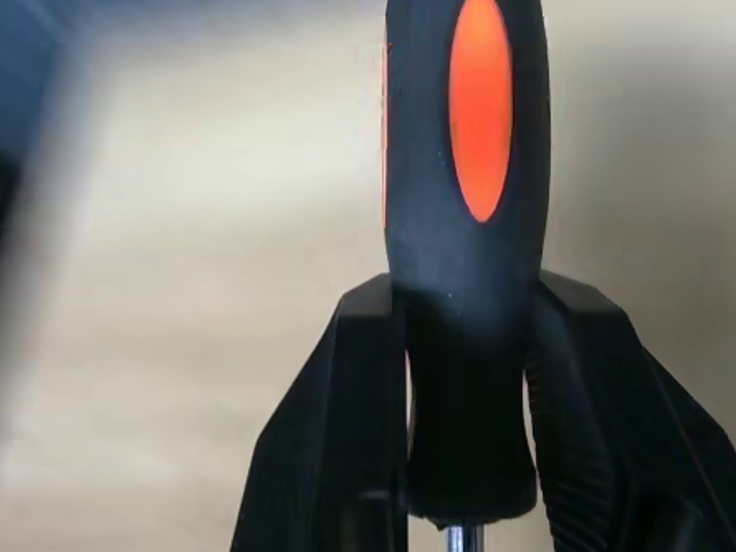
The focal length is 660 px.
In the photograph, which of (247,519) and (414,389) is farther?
(414,389)

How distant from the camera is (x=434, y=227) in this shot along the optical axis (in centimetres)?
8.6

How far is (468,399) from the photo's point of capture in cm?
8.7

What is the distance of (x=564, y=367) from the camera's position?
0.247 ft

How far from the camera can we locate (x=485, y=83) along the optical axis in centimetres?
8.2

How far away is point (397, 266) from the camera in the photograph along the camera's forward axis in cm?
9.0

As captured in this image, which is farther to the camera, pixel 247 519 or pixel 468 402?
pixel 468 402

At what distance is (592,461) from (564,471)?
0.010 m

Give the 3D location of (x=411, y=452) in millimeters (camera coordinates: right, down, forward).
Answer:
(6, 24, 91)

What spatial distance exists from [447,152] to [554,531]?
5.0 centimetres

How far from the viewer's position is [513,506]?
8.6cm

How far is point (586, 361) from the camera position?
72 millimetres

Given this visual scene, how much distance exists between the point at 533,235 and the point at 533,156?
1.1cm

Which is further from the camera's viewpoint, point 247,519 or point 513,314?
point 513,314

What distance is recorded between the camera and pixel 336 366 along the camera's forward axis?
0.074 m

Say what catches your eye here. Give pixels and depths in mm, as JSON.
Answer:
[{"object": "slim screwdriver", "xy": [468, 147], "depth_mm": 83}]

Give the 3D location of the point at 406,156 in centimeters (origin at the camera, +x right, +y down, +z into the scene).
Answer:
(0.5, -1.6, 8.8)
